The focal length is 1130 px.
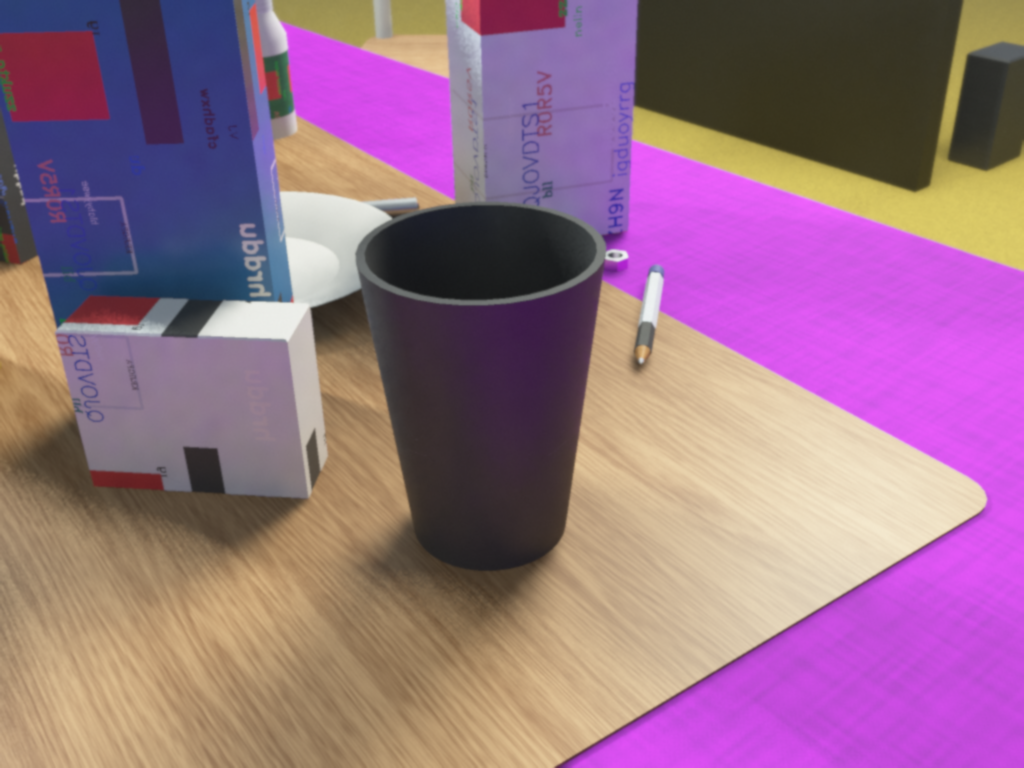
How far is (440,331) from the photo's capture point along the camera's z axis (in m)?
0.34

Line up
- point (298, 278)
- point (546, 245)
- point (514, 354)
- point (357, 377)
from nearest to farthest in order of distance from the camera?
point (514, 354) → point (546, 245) → point (357, 377) → point (298, 278)

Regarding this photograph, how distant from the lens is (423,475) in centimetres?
38.5

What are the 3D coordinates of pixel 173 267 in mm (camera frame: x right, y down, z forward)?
(-131, -45, 440)

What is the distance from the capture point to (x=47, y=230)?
0.43m

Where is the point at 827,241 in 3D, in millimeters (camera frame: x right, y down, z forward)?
(179, -81, 645)

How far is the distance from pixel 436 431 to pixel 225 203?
0.433 feet

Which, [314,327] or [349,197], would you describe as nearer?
[314,327]

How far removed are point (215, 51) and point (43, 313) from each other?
0.24 m

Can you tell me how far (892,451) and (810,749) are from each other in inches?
6.51

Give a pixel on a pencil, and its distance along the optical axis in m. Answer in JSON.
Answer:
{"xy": [649, 313], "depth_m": 0.552}

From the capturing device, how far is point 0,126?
60.0 centimetres

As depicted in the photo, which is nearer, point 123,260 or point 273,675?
point 273,675

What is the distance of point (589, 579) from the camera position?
397mm

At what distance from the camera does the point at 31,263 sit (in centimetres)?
63.4

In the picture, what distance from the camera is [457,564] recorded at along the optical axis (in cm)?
40.3

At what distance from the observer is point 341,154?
0.78 metres

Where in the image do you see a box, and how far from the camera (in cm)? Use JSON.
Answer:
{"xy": [196, 394], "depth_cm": 42.0}

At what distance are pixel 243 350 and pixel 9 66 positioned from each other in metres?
0.13
